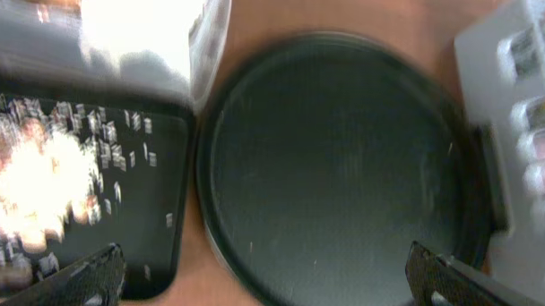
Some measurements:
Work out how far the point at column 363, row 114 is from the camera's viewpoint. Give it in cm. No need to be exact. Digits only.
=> 38
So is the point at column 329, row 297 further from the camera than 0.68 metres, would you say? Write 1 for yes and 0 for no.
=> 0
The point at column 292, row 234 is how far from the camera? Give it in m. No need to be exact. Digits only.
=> 0.31
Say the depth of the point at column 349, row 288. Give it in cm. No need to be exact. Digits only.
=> 31
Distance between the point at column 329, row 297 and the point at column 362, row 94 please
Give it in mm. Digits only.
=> 252
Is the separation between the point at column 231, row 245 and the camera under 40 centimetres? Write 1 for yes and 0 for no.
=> 1
